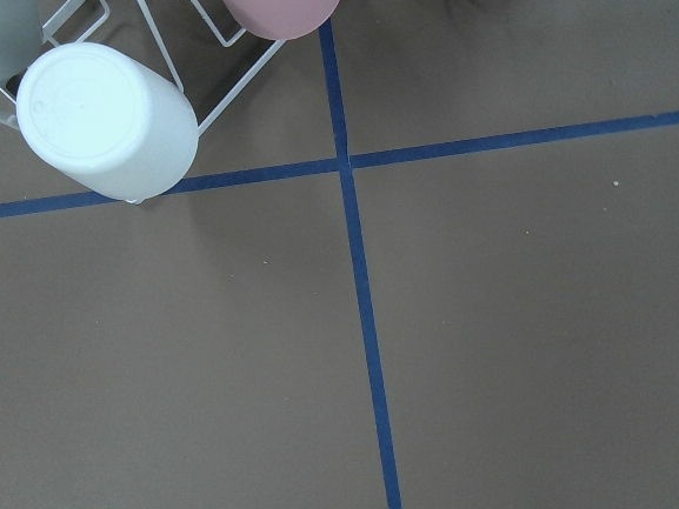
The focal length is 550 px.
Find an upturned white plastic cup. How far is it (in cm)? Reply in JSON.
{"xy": [107, 122], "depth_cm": 23.4}
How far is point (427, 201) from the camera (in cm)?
40.0
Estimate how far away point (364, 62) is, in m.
0.401
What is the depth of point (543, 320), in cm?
40.1
